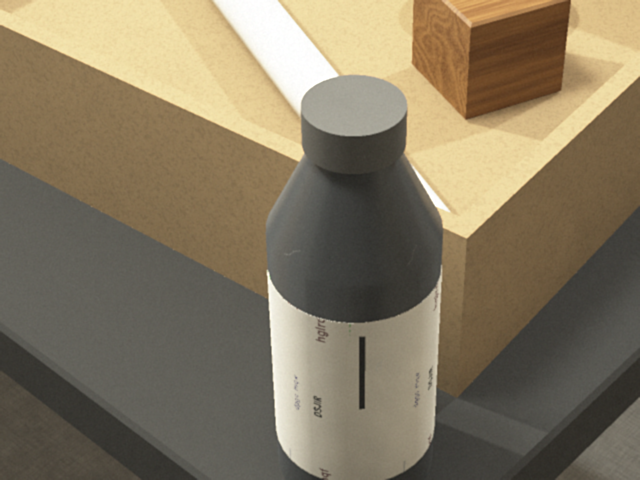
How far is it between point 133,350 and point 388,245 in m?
0.161

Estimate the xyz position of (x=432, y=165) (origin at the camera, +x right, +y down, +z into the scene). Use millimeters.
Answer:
(48, -32, 613)

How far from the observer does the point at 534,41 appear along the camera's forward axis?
0.626 meters

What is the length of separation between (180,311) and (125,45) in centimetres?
18.9

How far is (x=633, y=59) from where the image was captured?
1.781 ft

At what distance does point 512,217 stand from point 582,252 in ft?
0.267

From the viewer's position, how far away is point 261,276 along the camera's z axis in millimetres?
550

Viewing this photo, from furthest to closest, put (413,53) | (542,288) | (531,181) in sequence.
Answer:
(413,53) > (542,288) > (531,181)

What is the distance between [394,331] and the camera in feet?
1.390

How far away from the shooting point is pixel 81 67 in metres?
0.551

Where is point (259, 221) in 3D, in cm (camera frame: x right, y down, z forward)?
(-2.2, -0.7, 53.2)

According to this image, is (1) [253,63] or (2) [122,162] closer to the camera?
(2) [122,162]

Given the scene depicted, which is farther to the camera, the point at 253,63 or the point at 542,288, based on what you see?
the point at 253,63

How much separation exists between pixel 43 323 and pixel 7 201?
0.080m

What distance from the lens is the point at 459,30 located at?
61.6cm

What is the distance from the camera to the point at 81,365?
20.85 inches

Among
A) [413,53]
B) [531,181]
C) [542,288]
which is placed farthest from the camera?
[413,53]

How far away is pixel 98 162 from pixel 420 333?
199 millimetres

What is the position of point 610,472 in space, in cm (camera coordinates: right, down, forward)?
(30.7, 24.6, 151.3)

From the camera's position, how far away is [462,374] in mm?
509

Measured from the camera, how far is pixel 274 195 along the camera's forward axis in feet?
1.698

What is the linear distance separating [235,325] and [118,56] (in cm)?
19.4

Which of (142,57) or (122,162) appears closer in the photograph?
(122,162)
